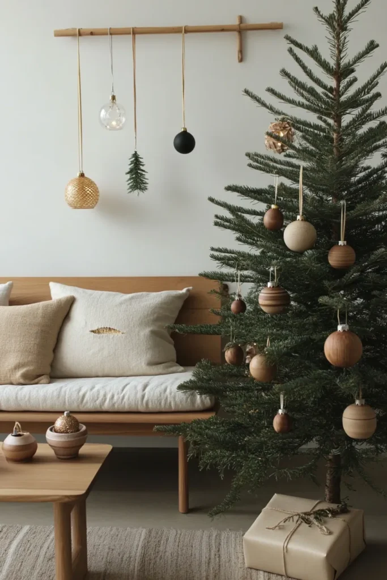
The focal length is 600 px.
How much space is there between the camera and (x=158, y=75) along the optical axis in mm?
2996

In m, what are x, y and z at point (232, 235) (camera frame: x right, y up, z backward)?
(0.19, 0.27, -3.04)

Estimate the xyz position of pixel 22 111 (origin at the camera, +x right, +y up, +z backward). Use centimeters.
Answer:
(-87, 90, -307)

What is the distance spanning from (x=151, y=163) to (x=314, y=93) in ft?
4.64

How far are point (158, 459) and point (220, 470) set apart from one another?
39.2 inches

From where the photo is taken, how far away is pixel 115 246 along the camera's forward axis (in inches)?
122

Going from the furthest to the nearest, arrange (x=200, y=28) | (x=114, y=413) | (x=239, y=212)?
(x=200, y=28), (x=114, y=413), (x=239, y=212)

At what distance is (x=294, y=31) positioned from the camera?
115 inches

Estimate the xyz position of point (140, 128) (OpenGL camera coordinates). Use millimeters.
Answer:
(-264, 807, -3029)

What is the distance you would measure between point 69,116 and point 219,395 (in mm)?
1748

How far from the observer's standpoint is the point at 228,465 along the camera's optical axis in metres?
1.88

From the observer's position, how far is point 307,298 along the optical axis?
1.84 meters

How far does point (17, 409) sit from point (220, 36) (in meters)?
1.98

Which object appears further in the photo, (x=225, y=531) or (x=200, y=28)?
(x=200, y=28)

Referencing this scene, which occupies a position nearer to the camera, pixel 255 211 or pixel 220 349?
pixel 255 211

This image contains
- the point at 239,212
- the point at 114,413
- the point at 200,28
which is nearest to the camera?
the point at 239,212

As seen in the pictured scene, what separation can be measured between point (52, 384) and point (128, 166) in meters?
1.18

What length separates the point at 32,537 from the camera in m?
2.16

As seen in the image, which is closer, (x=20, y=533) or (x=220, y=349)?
(x=20, y=533)

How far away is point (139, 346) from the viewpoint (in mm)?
2660

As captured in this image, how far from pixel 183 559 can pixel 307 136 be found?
1.43 meters

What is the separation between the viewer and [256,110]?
118 inches

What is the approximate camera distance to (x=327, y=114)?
5.83 feet
